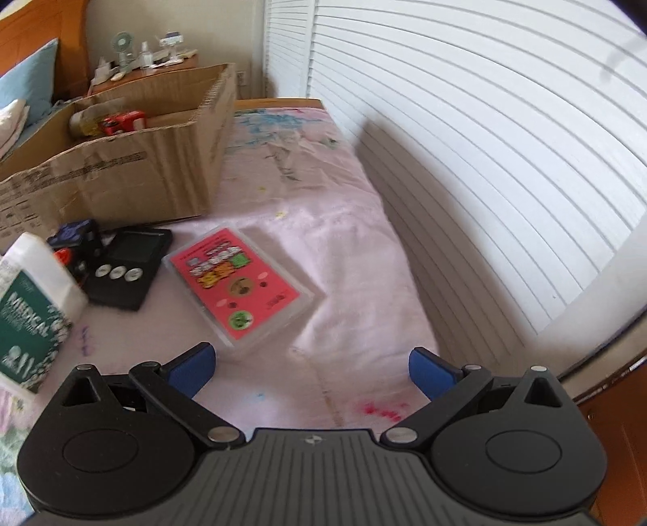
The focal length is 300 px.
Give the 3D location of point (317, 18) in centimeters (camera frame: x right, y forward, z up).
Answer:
(1.0, 52.0, 61.2)

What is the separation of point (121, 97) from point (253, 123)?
0.191 metres

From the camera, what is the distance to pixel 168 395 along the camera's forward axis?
7.0cm

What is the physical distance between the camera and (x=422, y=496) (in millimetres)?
38

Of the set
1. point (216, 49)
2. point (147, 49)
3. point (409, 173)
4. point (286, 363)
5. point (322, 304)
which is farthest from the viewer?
point (216, 49)

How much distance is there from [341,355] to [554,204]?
230 millimetres

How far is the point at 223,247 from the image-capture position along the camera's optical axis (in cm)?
18.9

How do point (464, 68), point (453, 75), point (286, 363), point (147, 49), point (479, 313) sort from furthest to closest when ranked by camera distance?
point (147, 49) → point (479, 313) → point (453, 75) → point (464, 68) → point (286, 363)

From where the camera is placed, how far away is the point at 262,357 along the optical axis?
15.1cm

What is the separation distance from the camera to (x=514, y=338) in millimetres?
275

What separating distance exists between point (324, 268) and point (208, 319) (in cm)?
7.7

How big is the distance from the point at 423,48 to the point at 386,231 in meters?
0.281

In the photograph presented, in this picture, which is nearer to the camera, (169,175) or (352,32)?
(169,175)

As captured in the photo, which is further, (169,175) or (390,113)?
(390,113)

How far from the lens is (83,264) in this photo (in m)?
0.166

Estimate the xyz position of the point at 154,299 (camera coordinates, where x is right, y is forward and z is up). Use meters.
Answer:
(-0.100, 0.171, -0.014)

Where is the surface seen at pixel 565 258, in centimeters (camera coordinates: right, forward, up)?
(22.5, 19.9, 1.7)

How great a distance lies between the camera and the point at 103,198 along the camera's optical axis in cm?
17.4

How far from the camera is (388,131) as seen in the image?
0.423 metres

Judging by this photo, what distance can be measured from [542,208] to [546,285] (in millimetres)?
73

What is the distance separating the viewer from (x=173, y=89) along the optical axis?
317mm

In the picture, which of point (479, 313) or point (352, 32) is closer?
point (479, 313)

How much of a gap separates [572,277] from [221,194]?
1.044ft
